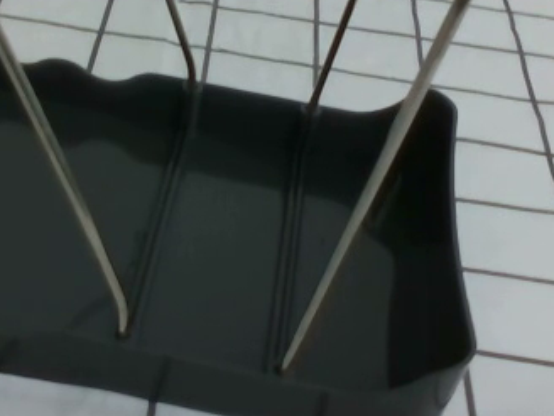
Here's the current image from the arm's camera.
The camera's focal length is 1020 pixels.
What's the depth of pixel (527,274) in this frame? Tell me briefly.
In camera coordinates, pixel (527,274) has a depth of 41.1 cm.
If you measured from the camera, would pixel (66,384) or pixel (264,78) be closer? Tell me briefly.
Between pixel (66,384) and pixel (264,78), the one more in the foreground is pixel (66,384).
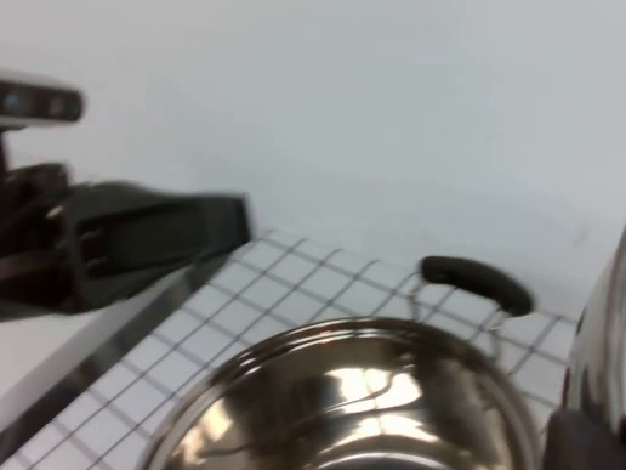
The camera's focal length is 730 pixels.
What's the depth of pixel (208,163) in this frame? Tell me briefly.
In camera coordinates, pixel (208,163) has a depth of 84.3 cm.
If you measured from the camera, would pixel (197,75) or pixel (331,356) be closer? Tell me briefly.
Between pixel (197,75) and pixel (331,356), the one more in the foreground is pixel (331,356).
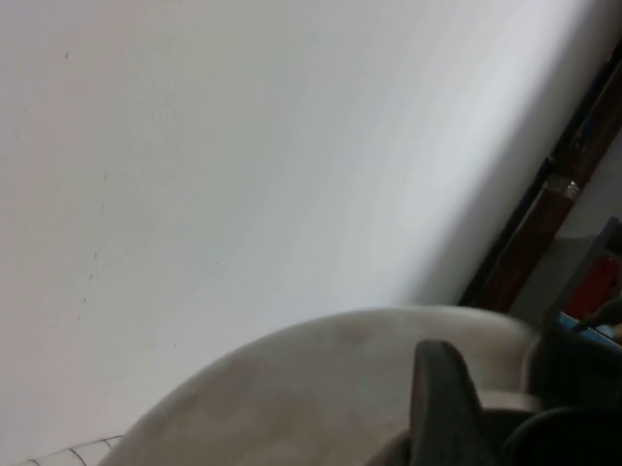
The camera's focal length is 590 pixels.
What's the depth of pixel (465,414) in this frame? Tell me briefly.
In camera coordinates, pixel (465,414) has a depth of 8.4 cm.
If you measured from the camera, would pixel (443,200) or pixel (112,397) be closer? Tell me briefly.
Between pixel (443,200) and pixel (112,397), the one more in the foreground is pixel (112,397).
